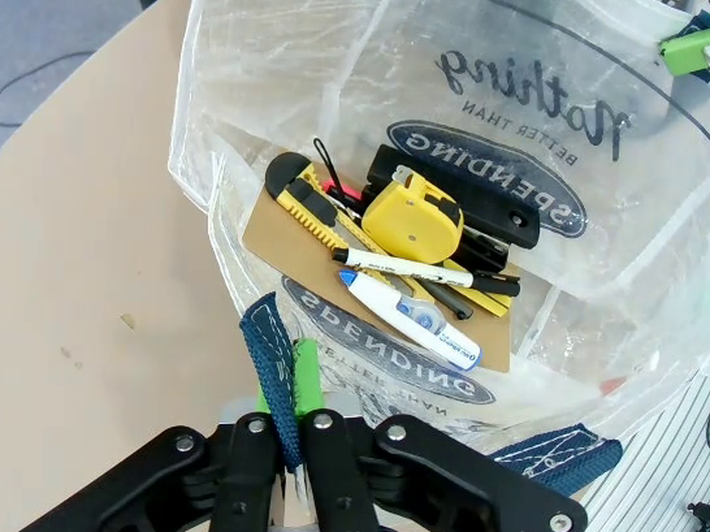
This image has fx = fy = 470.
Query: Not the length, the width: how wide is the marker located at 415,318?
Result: It measures about 0.7 in.
